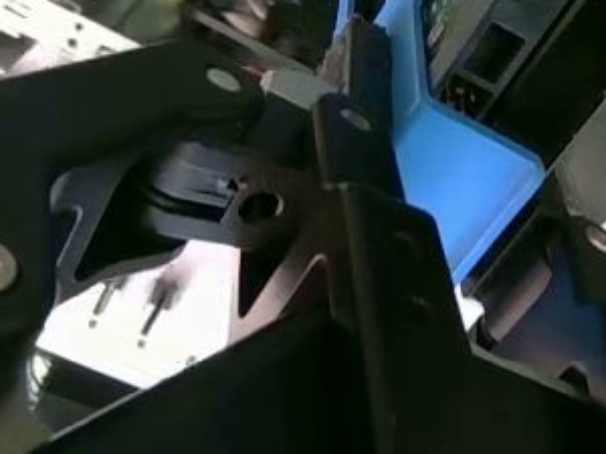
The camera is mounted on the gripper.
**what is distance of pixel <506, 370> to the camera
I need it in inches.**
approximately 3.5 inches

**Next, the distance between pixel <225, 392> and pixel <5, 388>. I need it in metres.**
approximately 0.019 metres

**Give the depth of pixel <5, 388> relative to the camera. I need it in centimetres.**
approximately 7.2 centimetres

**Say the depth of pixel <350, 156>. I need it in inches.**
approximately 4.2 inches

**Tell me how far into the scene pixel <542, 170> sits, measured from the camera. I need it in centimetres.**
approximately 12.8 centimetres

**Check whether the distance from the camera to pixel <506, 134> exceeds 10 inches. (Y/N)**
N

